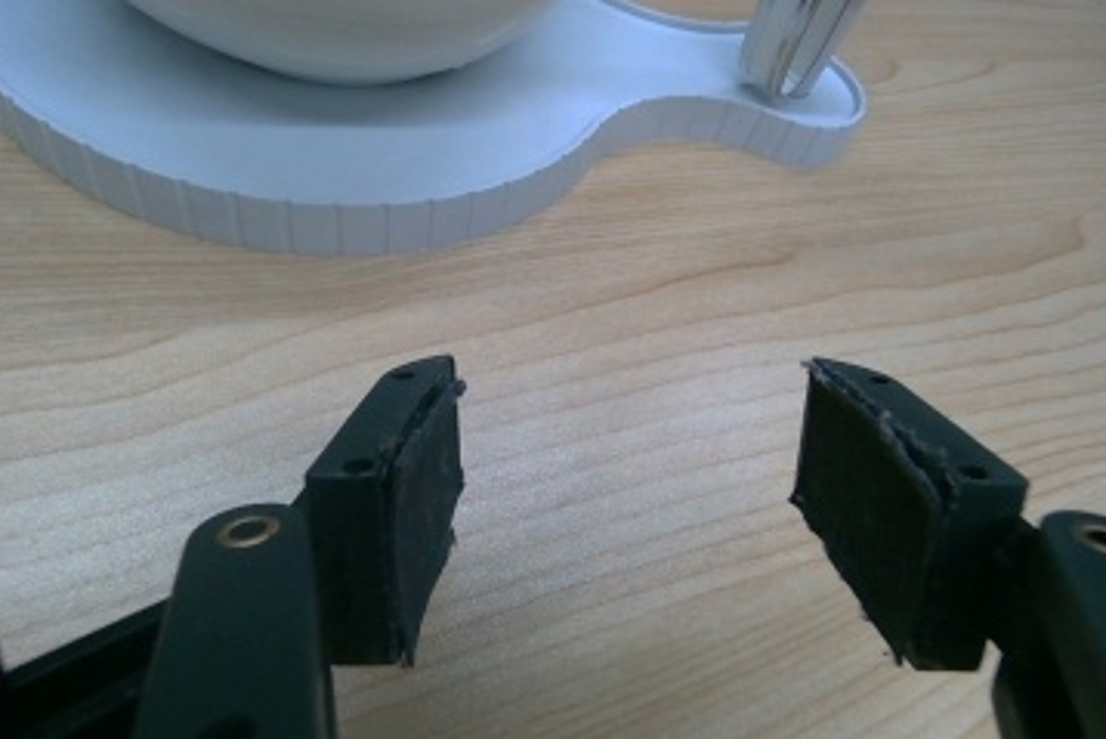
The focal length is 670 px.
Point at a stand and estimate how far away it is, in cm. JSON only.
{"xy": [298, 171], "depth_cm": 14.6}
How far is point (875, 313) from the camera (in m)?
0.188
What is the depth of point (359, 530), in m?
0.071
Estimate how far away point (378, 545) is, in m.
0.071
